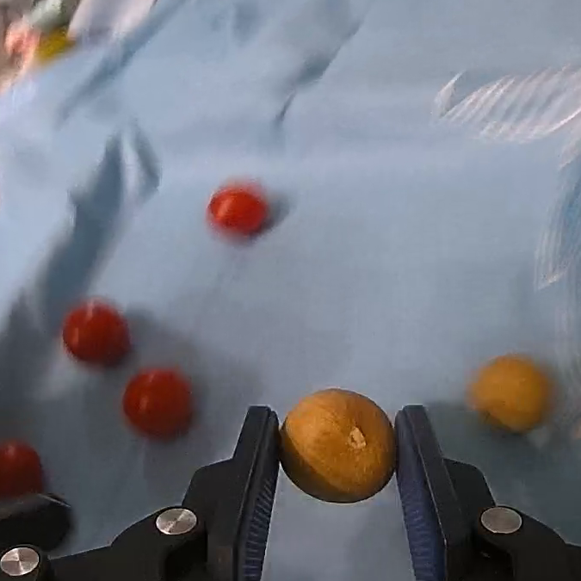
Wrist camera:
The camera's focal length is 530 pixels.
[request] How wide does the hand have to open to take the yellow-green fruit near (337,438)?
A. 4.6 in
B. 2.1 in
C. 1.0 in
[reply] C. 1.0 in
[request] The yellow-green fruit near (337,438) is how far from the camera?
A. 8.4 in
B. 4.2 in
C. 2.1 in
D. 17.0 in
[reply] B. 4.2 in
